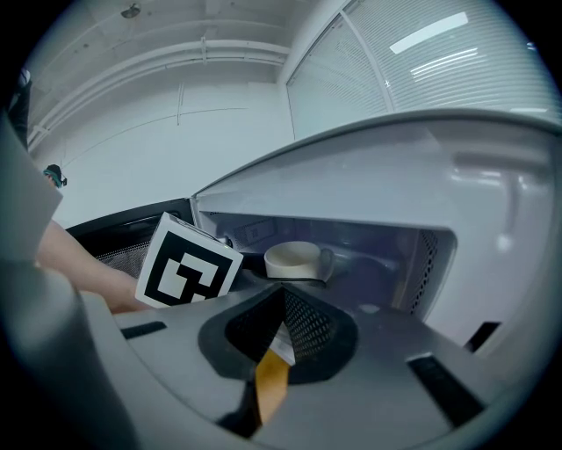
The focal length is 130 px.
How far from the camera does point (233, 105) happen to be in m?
1.420

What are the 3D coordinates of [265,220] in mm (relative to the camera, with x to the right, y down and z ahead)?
(-47, -4, 371)

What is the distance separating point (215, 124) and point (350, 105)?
1582mm

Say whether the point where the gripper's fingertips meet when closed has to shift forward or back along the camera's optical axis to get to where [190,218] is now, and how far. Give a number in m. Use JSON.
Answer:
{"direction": "forward", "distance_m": 0.110}

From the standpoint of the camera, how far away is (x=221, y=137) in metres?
1.446

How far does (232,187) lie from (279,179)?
2.09 inches

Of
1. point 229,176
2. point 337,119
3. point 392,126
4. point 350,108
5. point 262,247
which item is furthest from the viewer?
point 337,119

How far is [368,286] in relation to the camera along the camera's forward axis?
0.748 ft

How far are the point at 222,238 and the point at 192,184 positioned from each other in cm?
167.7

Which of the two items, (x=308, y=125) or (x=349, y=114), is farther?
(x=308, y=125)

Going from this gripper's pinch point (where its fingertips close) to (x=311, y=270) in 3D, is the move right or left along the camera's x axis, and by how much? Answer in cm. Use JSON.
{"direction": "right", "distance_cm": 4.4}

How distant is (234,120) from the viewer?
146.5 cm

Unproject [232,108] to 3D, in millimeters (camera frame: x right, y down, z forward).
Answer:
(-683, -1546, 1423)

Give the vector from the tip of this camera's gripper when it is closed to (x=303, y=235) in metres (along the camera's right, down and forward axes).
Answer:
(0.076, -0.006, 0.323)

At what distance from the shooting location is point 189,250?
0.080 meters

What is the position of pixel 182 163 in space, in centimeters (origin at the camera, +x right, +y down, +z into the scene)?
(-122.3, -71.8, 131.9)

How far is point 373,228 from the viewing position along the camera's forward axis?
272 millimetres

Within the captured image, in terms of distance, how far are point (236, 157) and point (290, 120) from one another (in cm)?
83.3

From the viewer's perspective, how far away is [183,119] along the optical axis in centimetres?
122.0

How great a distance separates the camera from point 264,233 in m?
0.371

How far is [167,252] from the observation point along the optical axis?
0.073m

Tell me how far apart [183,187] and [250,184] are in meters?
1.783

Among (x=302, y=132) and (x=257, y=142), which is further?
(x=257, y=142)

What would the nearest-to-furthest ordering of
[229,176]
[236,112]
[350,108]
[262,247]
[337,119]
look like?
[229,176]
[262,247]
[350,108]
[337,119]
[236,112]

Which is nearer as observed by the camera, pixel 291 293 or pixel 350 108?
pixel 291 293

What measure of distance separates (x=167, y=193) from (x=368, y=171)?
192.4 centimetres

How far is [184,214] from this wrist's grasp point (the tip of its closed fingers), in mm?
209
